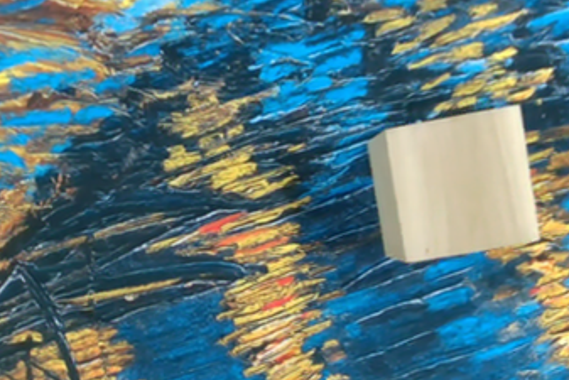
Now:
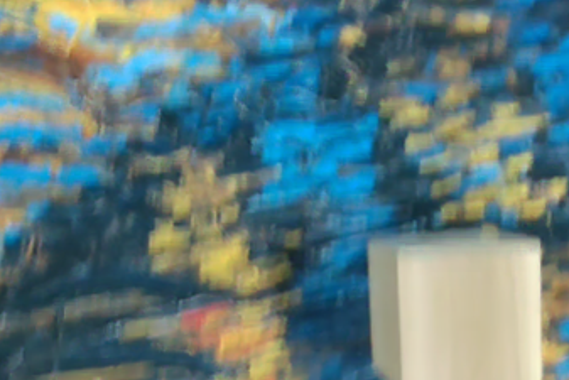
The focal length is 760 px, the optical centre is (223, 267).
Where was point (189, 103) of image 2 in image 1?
[188, 40]
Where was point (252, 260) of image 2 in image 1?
[260, 175]
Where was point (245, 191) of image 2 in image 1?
[247, 113]
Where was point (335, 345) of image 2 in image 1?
[347, 243]
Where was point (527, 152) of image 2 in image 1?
[510, 47]
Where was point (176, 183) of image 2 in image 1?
[183, 113]
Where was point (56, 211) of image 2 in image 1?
[79, 147]
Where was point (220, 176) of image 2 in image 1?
[222, 102]
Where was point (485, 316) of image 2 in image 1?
[474, 180]
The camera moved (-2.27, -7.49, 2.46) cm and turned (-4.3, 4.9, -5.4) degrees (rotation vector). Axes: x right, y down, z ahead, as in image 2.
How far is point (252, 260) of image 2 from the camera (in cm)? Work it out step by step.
In image 1: (260, 175)
Lens distortion: small
Corrected for the turn = (260, 175) rotated by (4.3, -4.9, 5.4) degrees = (206, 118)
Parallax in y = 118 - 260 = -142 px
Pixels from centre = 118 - 267 = -149 px
Depth = (focal length · move down - pixels from centre · move ahead) / parallax = (760 · (-7.49) - (-149) · 2.46) / (-142) = (-5692.4 - (-366.54)) / (-142) = -5325.86 / (-142) = 37.5 cm
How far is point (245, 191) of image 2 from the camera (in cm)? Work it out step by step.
In image 1: (247, 113)
Lens distortion: small
Corrected for the turn = (247, 113) rotated by (4.3, -4.9, 5.4) degrees = (199, 53)
Parallax in y = 53 - 191 = -138 px
Pixels from centre = 53 - 267 = -214 px
Depth = (focal length · move down - pixels from centre · move ahead) / parallax = (760 · (-7.49) - (-214) · 2.46) / (-138) = (-5692.4 - (-526.44)) / (-138) = -5165.96 / (-138) = 37.4 cm
